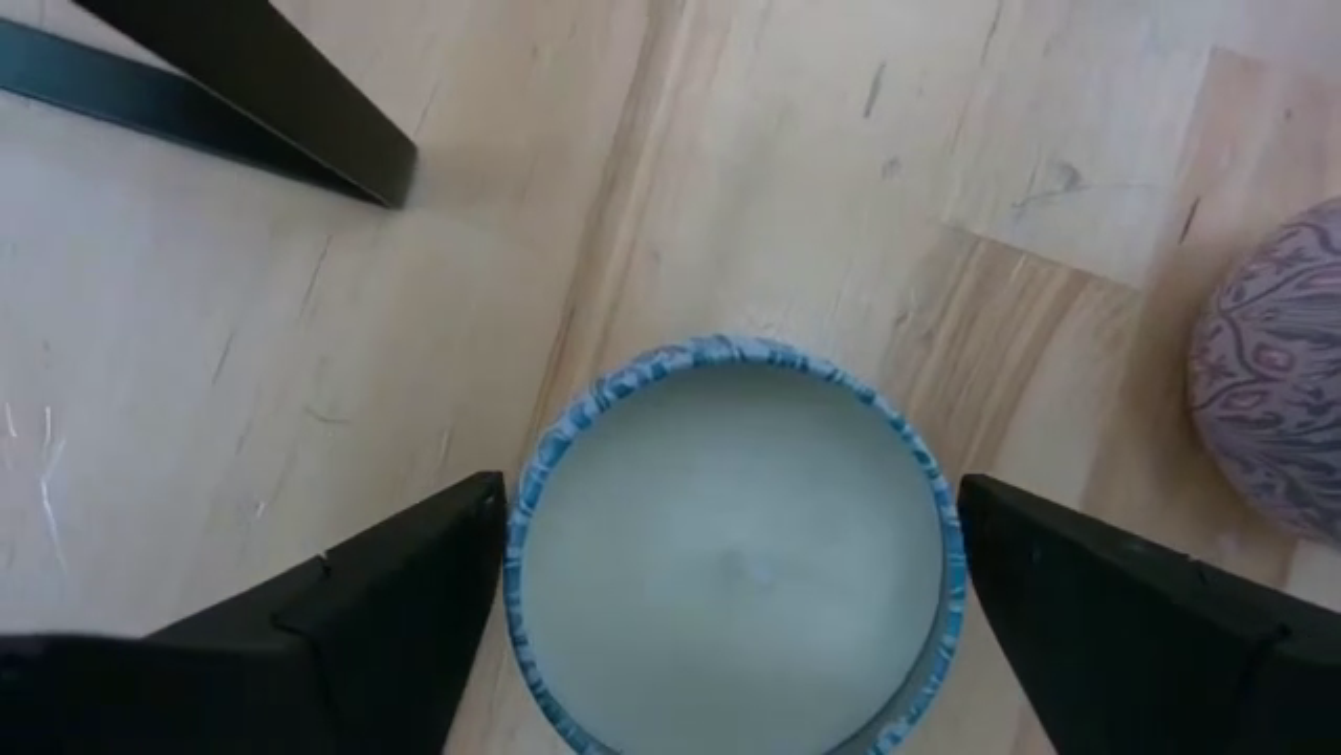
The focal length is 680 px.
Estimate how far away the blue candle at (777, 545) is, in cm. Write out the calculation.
Actual size ≈ 6.1 cm
Endpoints: (506, 545), (962, 545)
Size in pixels = 962 - 506 = 456 px
Depth = focal length × actual size / size in pixels = 680 × 6.1 / 456 = 9.1 cm
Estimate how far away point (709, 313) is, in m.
0.12
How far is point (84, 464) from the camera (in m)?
0.11
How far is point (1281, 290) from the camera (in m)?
0.10
